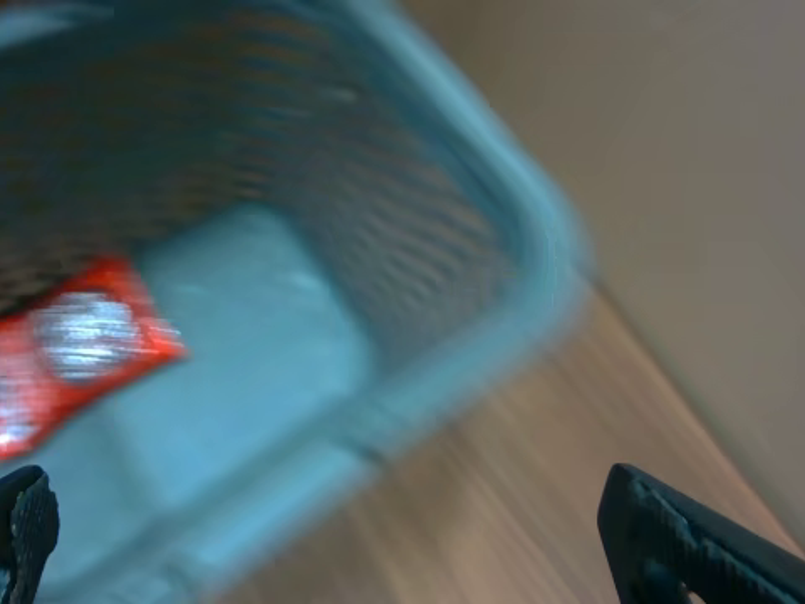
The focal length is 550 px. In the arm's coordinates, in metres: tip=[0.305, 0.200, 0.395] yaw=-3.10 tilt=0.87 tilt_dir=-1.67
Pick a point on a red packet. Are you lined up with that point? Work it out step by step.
Red packet: pixel (20, 369)
Going straight down, the gripper lands at: (270, 517)
Error right in the image ≈ -0.189 m
Error up in the image ≈ 0.110 m
Image right, in the arm's axes = (cos(yaw), sin(yaw)) = (cos(-3.10), sin(-3.10)) = (-0.999, -0.042)
Image up, in the arm's axes = (-sin(yaw), cos(yaw)) = (0.042, -0.999)
Move = error right × image right + error up × image up = -0.189 × (-0.999, -0.042) + 0.110 × (0.042, -0.999) = (0.193, -0.102) m
Target = tip + move = (0.305, 0.200) + (0.193, -0.102) = (0.498, 0.098) m
Distance to move = √(0.193² + (-0.102)²) = 0.218 m
Lined up (within 0.02 m)? 0.218 ≥ 0.02, so no
